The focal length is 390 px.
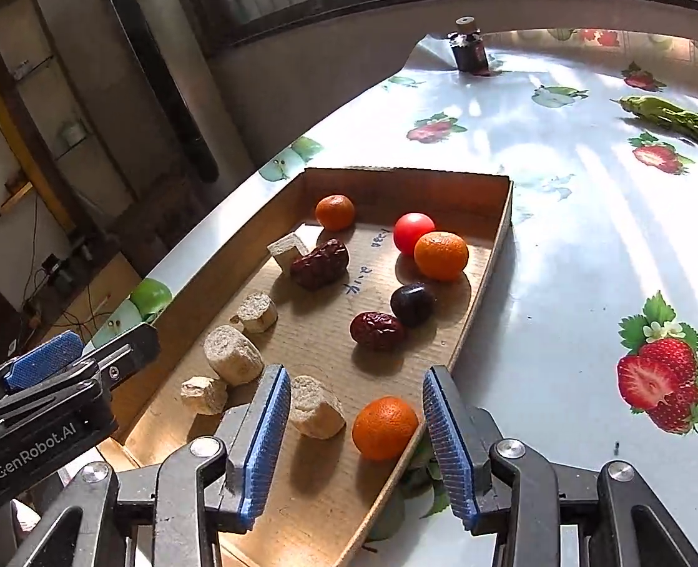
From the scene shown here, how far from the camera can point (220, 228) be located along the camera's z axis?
366 millimetres

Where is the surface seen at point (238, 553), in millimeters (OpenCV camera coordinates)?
(-58, 141, 158)

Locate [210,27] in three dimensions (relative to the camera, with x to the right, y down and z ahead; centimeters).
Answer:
(-73.7, -133.8, 159.2)

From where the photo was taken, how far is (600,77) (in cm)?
43.2

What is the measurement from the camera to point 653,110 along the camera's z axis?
30.2 cm

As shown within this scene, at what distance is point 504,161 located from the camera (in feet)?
1.093

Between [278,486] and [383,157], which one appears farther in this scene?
[383,157]

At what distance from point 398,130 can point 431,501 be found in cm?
41.6

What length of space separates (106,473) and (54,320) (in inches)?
66.50

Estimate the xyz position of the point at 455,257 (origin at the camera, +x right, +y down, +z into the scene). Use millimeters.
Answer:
(66, -16, 233)

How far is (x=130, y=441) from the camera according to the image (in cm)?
22.8

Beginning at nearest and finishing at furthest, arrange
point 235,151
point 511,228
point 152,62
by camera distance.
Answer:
point 511,228, point 152,62, point 235,151

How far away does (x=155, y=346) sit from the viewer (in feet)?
0.517

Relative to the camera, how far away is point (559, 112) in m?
0.379

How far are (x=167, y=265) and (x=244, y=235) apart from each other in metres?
0.092

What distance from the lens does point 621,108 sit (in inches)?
13.88

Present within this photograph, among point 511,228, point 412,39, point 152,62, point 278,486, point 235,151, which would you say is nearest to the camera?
point 278,486

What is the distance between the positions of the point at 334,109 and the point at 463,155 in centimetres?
140.4

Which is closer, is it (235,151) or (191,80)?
(191,80)

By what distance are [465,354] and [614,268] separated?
12.1cm

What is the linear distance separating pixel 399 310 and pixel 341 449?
88mm

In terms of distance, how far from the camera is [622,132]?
0.317 metres
